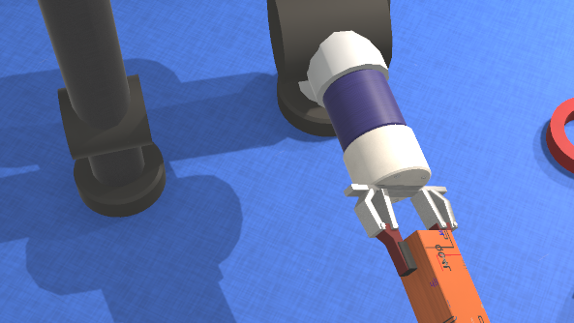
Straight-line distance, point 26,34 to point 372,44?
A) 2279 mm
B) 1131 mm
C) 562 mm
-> C
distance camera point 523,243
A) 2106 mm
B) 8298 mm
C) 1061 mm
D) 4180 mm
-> C
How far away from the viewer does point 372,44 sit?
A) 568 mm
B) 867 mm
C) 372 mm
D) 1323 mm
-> B
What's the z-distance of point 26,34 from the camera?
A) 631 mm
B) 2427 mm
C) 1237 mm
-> C
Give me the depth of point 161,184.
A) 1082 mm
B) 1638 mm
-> A
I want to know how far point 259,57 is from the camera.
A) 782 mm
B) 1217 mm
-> B
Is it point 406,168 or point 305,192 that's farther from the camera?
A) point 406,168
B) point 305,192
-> B
